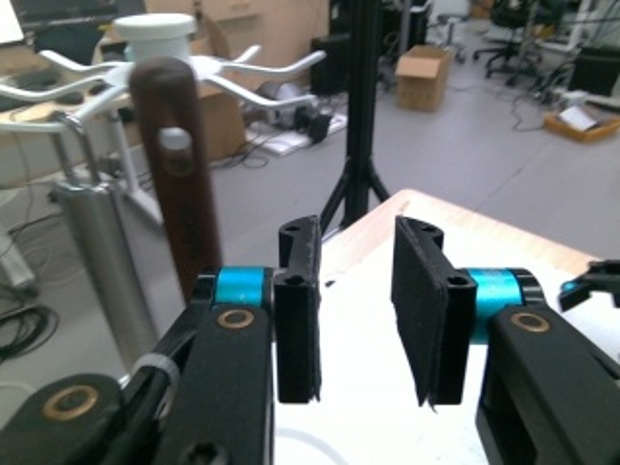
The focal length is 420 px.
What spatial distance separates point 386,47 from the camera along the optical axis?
3753mm

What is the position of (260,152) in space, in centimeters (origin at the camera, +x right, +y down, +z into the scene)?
(-29.6, -48.5, 254.0)

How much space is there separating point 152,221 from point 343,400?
65.22 inches

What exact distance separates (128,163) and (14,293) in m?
0.715

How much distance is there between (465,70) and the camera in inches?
157.03

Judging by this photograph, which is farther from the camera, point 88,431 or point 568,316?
point 568,316

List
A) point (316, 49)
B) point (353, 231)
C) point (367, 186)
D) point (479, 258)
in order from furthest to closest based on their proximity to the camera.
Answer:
1. point (316, 49)
2. point (367, 186)
3. point (353, 231)
4. point (479, 258)

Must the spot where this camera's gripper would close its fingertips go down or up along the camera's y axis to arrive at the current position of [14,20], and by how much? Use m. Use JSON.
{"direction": "up", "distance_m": 0.712}

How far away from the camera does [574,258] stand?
0.720 m

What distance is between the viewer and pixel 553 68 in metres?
3.550

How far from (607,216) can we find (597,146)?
86.6cm

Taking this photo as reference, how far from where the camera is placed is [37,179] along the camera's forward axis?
90.21 inches

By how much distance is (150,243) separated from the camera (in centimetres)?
181.9

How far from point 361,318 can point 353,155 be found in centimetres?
112.7

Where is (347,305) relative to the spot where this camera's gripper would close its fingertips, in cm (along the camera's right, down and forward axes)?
(4.5, 10.1, 51.2)

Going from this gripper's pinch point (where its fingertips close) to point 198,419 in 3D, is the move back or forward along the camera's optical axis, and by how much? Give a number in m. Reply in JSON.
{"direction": "back", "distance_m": 0.063}

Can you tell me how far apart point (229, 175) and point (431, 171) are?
3.692 ft

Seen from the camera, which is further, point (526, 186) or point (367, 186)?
point (526, 186)

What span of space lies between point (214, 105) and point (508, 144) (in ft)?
5.958

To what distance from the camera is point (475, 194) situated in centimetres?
215.2

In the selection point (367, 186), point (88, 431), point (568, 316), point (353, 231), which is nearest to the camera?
point (88, 431)

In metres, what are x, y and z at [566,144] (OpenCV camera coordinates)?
(1.623, -0.558, 2.615)

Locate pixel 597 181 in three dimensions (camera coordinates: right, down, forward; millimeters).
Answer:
(1557, -278, 2235)

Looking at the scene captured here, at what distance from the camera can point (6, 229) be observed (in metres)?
1.922

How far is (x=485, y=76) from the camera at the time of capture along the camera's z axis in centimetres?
382.5

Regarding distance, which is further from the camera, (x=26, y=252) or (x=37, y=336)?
(x=26, y=252)

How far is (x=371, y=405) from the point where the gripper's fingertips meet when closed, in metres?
0.433
